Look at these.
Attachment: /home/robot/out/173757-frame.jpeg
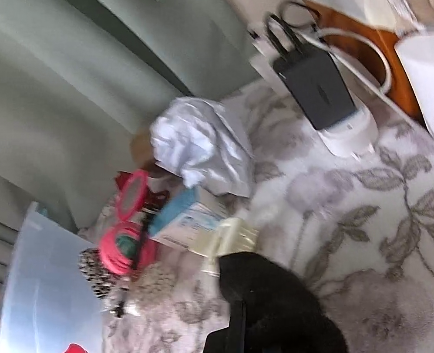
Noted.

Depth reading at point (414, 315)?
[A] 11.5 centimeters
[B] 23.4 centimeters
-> [A]
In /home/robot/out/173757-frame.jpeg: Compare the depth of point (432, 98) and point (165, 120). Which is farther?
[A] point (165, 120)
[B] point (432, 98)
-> [A]
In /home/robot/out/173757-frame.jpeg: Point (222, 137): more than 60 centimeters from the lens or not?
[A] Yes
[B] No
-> [B]
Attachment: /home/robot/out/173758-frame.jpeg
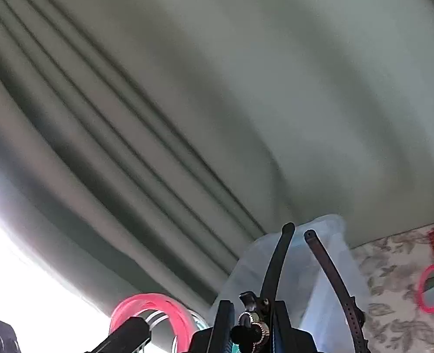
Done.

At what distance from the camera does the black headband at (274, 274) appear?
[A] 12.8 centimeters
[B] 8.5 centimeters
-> [A]
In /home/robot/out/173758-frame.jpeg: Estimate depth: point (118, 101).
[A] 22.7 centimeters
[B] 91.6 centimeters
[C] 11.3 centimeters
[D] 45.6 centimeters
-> [D]
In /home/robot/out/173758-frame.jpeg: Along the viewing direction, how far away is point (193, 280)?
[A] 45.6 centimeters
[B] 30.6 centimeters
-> [A]
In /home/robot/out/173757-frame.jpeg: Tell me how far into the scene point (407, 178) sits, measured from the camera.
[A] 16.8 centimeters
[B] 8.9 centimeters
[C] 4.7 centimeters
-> [A]
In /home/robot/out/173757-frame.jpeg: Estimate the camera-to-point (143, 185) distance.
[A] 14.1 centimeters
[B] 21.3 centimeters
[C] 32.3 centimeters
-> [C]
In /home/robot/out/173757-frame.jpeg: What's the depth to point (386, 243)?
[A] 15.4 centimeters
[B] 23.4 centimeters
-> [A]
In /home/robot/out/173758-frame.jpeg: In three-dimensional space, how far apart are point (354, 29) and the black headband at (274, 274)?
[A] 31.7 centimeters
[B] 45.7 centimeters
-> [A]
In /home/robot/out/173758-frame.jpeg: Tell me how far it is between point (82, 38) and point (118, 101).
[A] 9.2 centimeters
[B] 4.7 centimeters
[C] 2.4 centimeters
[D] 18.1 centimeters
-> [D]
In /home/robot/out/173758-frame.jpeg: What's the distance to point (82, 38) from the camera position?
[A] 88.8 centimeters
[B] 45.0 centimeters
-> [B]
